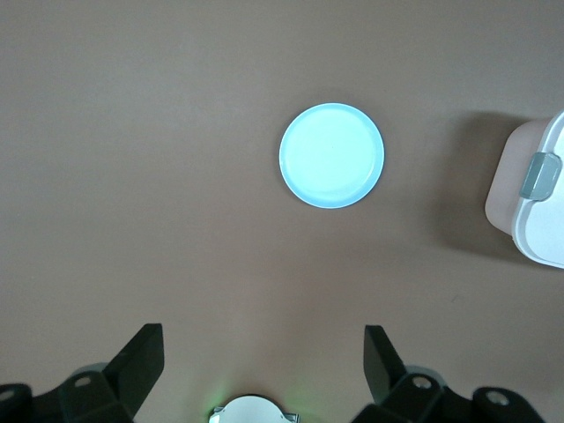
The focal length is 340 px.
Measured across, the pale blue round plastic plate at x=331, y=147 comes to 18.5 cm.
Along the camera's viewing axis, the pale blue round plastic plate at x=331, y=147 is 61.4 cm out.
